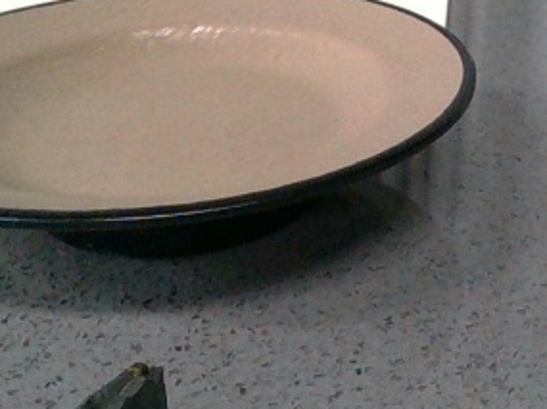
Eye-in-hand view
At what distance from the camera does the surface at (23, 260) appear?
27.3 cm

At what distance from the camera does the surface at (169, 75) appear?
36.0 cm

At what distance from the camera does the surface at (411, 143) appear?
23.5 cm

At what distance from the camera does the surface at (229, 333) appear?
23.0 cm

At what distance from the camera does the surface at (89, 386) appear?
21.5 cm

At what distance from the camera does the surface at (296, 114) appear?
32.1 cm

